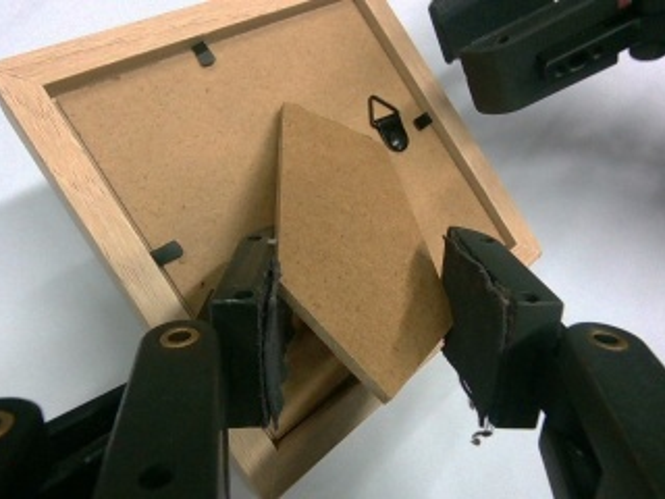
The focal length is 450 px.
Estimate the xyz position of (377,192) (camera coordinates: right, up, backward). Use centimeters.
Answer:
(1.1, 1.4, -10.9)

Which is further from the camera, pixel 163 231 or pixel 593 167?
pixel 593 167

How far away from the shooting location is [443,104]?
15.7 centimetres

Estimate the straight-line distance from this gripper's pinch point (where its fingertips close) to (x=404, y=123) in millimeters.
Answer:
66

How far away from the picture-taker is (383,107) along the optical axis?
15.1cm

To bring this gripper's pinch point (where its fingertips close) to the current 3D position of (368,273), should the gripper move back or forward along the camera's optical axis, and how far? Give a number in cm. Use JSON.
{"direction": "back", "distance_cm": 2.6}

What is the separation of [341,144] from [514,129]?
0.14 meters

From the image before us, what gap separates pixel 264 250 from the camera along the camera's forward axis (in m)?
0.09

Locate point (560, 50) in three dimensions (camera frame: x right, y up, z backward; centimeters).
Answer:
(6.6, 5.8, -13.1)

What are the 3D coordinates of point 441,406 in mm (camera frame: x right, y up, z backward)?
(36, -52, -149)

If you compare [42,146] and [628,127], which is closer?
[42,146]

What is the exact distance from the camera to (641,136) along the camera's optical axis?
9.71 inches

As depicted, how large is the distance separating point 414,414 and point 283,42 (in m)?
0.12

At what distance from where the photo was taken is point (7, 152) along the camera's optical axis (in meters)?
0.17

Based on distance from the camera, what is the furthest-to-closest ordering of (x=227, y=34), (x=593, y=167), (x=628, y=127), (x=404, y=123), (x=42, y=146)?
(x=628, y=127), (x=593, y=167), (x=404, y=123), (x=227, y=34), (x=42, y=146)

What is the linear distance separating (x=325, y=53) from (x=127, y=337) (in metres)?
0.11

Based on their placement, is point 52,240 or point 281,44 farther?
point 52,240

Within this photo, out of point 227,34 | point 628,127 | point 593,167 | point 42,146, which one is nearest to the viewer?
point 42,146

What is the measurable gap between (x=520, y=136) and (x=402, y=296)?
175mm

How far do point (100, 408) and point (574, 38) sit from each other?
150 mm

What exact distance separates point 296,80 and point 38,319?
10.9 cm

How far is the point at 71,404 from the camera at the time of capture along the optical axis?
5.07 inches

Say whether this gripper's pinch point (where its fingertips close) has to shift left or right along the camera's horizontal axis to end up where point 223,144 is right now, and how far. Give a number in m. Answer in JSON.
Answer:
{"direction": "left", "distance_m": 0.034}

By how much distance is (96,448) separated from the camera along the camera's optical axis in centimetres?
6.2

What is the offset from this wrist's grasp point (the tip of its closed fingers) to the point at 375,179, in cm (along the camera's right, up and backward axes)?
(0.3, 2.5, -0.1)

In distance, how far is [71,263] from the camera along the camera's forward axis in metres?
0.15

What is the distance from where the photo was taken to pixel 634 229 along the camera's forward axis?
0.21 m
